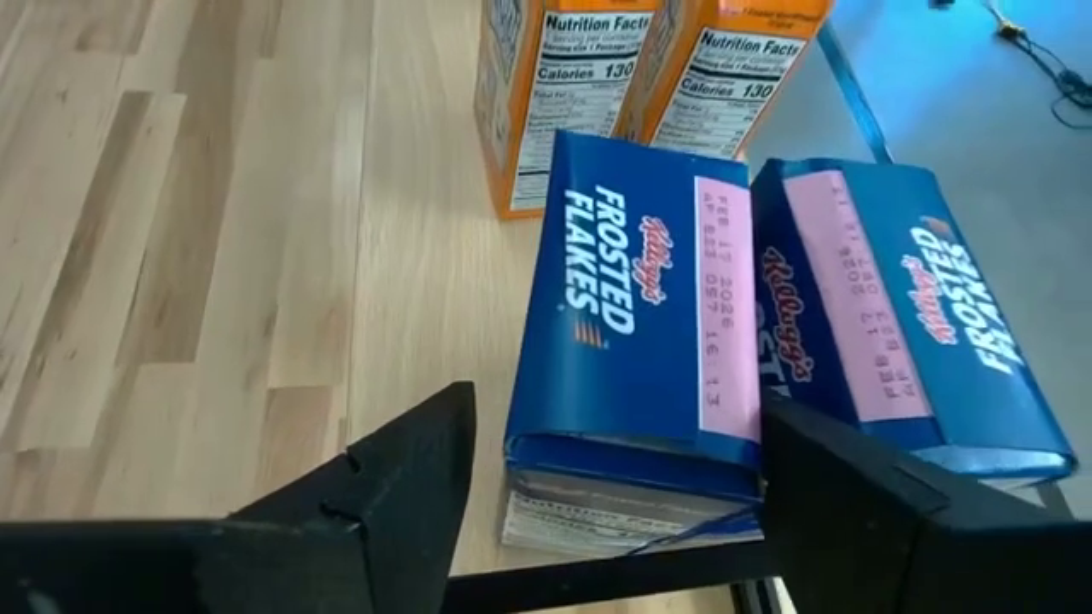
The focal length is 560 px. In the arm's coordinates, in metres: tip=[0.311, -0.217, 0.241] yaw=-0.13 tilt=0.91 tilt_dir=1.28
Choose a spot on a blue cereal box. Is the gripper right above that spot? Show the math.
Blue cereal box: pixel (632, 437)
Spot straight below the gripper: (610, 400)
Error right in the picture ≈ -0.003 m
Error up in the picture ≈ -0.015 m
Picture right, in the arm's axes = (cos(yaw), sin(yaw)) = (cos(-0.13), sin(-0.13)) = (0.992, -0.130)
Picture up, in the arm's axes = (-sin(yaw), cos(yaw)) = (0.130, 0.992)
Move = error right × picture right + error up × picture up = -0.003 × (0.992, -0.130) + (-0.015) × (0.130, 0.992) = (-0.005, -0.014) m
Goal = tip + move = (0.311, -0.217) + (-0.005, -0.014) = (0.306, -0.231) m
Length of the move = √((-0.005)² + (-0.014)²) = 0.015 m
Lined up (within 0.02 m)? 0.015 < 0.02, so yes
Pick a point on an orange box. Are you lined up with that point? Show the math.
Orange box: pixel (558, 52)
Spot straight below the gripper: (610, 400)
Error right in the picture ≈ -0.008 m
Error up in the picture ≈ 0.121 m
Picture right, in the arm's axes = (cos(yaw), sin(yaw)) = (cos(-0.13), sin(-0.13)) = (0.992, -0.130)
Picture up, in the arm's axes = (-sin(yaw), cos(yaw)) = (0.130, 0.992)
Move = error right × picture right + error up × picture up = -0.008 × (0.992, -0.130) + 0.121 × (0.130, 0.992) = (0.008, 0.121) m
Goal = tip + move = (0.311, -0.217) + (0.008, 0.121) = (0.319, -0.096) m
Length of the move = √(0.008² + 0.121²) = 0.121 m
Lined up (within 0.02 m)? 0.121 ≥ 0.02, so no
